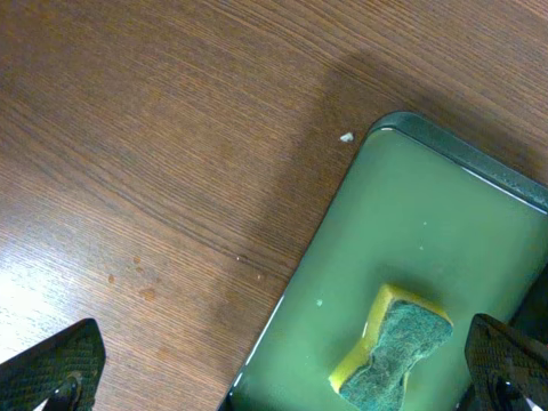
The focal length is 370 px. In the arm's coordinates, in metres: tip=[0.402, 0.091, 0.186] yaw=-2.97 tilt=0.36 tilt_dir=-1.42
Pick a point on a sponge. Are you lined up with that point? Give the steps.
Sponge: pixel (409, 325)
Where the gripper would land: (284, 226)
Gap right in the image: about 0.091 m
Gap up in the image: about -0.068 m
Image right, in the arm's axes = (cos(yaw), sin(yaw)) = (cos(-2.97), sin(-2.97)) = (-0.985, -0.171)
Image up, in the arm's axes = (-sin(yaw), cos(yaw)) = (0.171, -0.985)
Move = gap right * image right + gap up * image up = 0.091 * (-0.985, -0.171) + (-0.068) * (0.171, -0.985) = (-0.101, 0.051) m
New position = tip + move = (0.402, 0.091) + (-0.101, 0.051) = (0.301, 0.142) m
Distance to move = sqrt((-0.101)^2 + 0.051^2) = 0.113 m
Lined up (within 0.02 m)? 0.113 >= 0.02, so no
